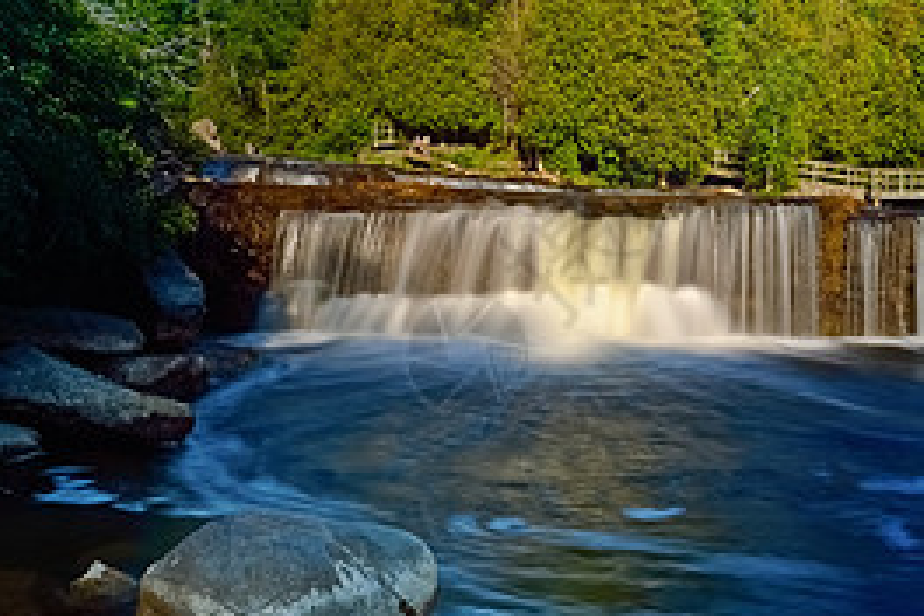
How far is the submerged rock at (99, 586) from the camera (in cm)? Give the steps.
Edges: (69, 584), (138, 584)
Real span: about 38.1 cm
Span in pixels = 138 - 69 = 69 px
Focal length: about 1050 px
Depth = focal length * real span / span in pixels = 1050 * 38.1 / 69 = 579.8 cm
